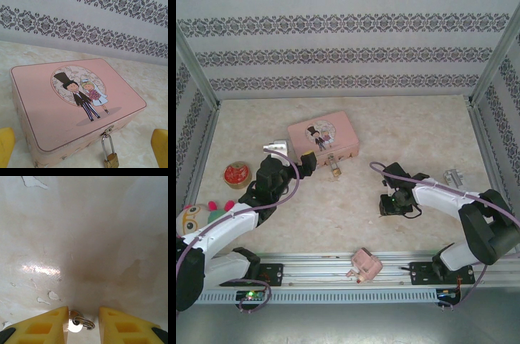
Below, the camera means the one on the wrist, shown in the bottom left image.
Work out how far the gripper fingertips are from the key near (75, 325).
1.4 centimetres
